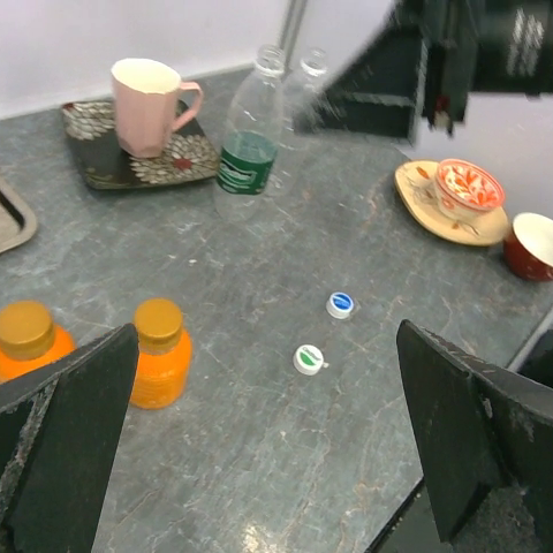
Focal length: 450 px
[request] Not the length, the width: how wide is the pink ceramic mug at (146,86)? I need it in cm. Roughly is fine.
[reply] Approximately 12 cm.
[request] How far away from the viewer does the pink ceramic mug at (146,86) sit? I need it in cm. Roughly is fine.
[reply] About 60 cm.
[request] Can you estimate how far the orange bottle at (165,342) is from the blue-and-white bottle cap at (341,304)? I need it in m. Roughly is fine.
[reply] ~0.26 m
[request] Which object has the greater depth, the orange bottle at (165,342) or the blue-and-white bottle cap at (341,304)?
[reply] Farther: the blue-and-white bottle cap
